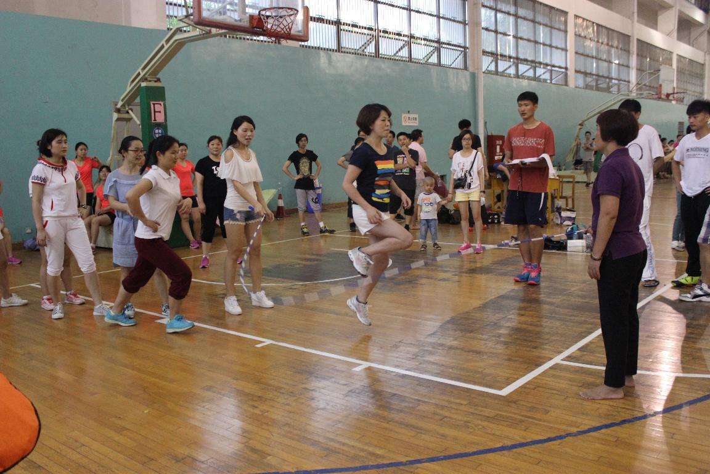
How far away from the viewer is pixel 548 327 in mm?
4887

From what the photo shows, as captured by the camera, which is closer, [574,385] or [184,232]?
[574,385]

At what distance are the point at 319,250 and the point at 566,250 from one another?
3.62 meters

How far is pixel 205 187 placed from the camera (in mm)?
7926

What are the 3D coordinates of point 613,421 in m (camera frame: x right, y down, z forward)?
(1.35, 0.97, 3.16)

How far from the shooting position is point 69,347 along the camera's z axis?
483cm

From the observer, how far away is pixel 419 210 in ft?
38.4

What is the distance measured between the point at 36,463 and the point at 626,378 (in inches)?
129

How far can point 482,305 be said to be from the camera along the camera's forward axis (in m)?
5.66

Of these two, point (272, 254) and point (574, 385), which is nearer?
point (574, 385)

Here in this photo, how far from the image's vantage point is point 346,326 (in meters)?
5.14

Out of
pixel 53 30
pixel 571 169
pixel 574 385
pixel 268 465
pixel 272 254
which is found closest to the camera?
pixel 268 465

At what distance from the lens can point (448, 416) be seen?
3305 millimetres

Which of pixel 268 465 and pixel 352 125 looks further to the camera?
pixel 352 125

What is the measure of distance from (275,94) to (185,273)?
1047 centimetres

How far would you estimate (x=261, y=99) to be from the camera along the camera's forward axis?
1437cm

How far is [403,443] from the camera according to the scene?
3006 millimetres

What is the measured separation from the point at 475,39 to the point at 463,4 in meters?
1.23

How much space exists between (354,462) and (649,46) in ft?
114

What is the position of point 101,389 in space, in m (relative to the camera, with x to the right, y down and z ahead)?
(-1.63, 0.98, 3.89)

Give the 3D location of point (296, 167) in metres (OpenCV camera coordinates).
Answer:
(-1.11, -1.30, 11.34)

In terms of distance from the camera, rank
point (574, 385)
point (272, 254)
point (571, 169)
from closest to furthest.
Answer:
point (574, 385) < point (272, 254) < point (571, 169)

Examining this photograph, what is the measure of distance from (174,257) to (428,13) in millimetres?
16054
